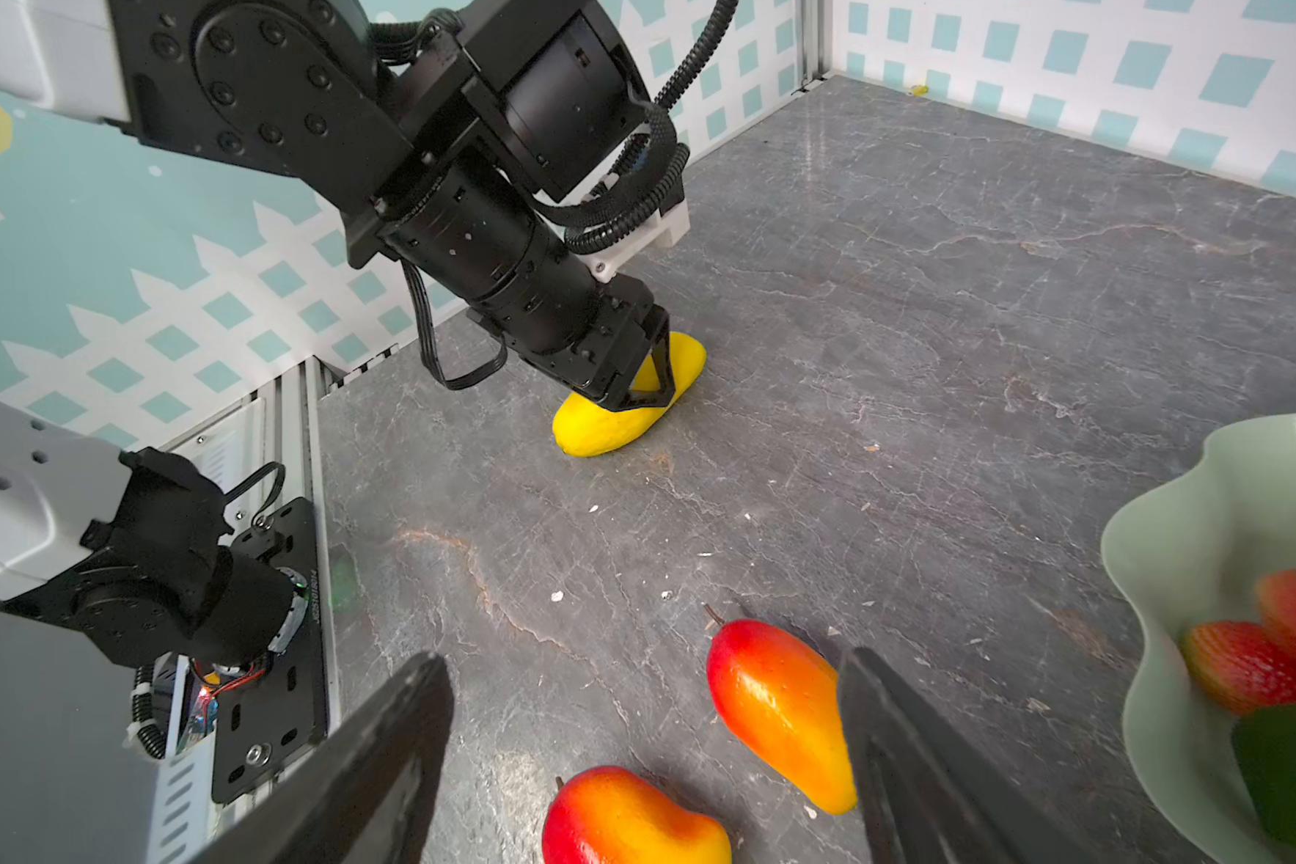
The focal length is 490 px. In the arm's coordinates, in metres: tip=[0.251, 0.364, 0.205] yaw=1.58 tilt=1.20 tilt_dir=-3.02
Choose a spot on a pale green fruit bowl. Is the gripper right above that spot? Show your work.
Pale green fruit bowl: at (1191, 559)
Going straight down, the gripper lands at: (753, 801)
Offset right in the picture ≈ 0.201 m
Offset up in the picture ≈ 0.072 m
Picture right, in the arm's axes = (cos(yaw), sin(yaw)) = (cos(1.58), sin(1.58)) = (-0.009, 1.000)
Picture up, in the arm's axes = (-sin(yaw), cos(yaw)) = (-1.000, -0.009)
Move = offset right × picture right + offset up × picture up = 0.201 × (-0.009, 1.000) + 0.072 × (-1.000, -0.009) = (-0.074, 0.200) m
New position = tip + move = (0.251, 0.364) + (-0.074, 0.200) = (0.177, 0.564) m
Distance to move = √((-0.074)² + 0.200²) = 0.213 m
Lined up (within 0.02 m)? 0.213 ≥ 0.02, so no
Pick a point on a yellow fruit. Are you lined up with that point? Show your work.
Yellow fruit: at (594, 431)
Going straight down, the gripper lands at: (753, 801)
Offset right in the picture ≈ -0.082 m
Offset up in the picture ≈ 0.199 m
Picture right, in the arm's axes = (cos(yaw), sin(yaw)) = (cos(1.58), sin(1.58)) = (-0.009, 1.000)
Picture up, in the arm's axes = (-sin(yaw), cos(yaw)) = (-1.000, -0.009)
Move = offset right × picture right + offset up × picture up = -0.082 × (-0.009, 1.000) + 0.199 × (-1.000, -0.009) = (-0.198, -0.084) m
New position = tip + move = (0.251, 0.364) + (-0.198, -0.084) = (0.053, 0.280) m
Distance to move = √((-0.198)² + (-0.084)²) = 0.215 m
Lined up (within 0.02 m)? 0.215 ≥ 0.02, so no
